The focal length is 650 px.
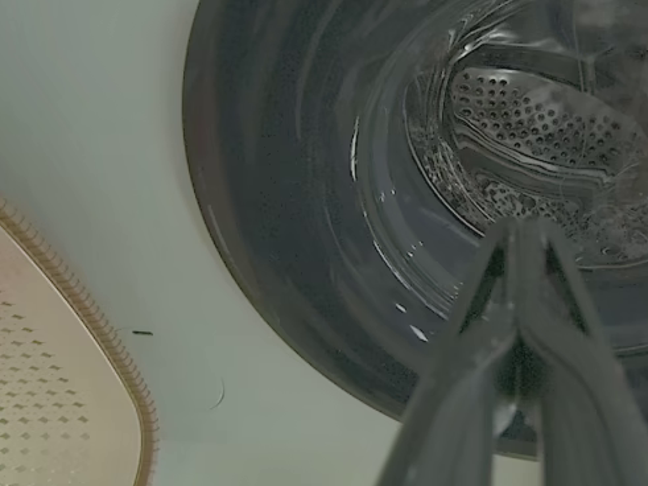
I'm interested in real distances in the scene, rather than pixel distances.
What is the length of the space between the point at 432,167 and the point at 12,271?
26.3 cm

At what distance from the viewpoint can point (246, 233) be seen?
0.448m

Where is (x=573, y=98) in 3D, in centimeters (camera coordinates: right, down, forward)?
(16.0, -9.5, 39.6)

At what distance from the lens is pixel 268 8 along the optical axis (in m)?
0.366

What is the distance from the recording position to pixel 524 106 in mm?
410

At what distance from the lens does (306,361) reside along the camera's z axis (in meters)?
0.503

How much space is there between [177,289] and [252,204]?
0.471 feet

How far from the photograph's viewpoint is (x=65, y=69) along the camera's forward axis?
18.33 inches

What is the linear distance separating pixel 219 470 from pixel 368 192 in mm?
385

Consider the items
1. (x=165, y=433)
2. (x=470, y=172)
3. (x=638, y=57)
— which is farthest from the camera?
(x=165, y=433)

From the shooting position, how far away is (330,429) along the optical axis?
23.58 inches

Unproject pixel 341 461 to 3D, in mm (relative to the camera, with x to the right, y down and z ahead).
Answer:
(17, 204, 626)

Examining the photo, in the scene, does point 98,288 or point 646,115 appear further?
point 98,288

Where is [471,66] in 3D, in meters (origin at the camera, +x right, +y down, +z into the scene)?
(0.090, -0.111, 0.393)

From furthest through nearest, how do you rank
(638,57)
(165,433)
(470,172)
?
(165,433) > (470,172) > (638,57)

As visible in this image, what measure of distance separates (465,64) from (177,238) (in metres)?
0.249

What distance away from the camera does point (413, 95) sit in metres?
0.409

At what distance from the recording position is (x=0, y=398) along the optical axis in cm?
53.9

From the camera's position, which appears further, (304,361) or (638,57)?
(304,361)

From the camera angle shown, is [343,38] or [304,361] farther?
[304,361]

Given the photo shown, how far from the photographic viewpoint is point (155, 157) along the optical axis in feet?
1.571

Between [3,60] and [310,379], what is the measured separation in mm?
315

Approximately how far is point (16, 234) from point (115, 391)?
0.472ft
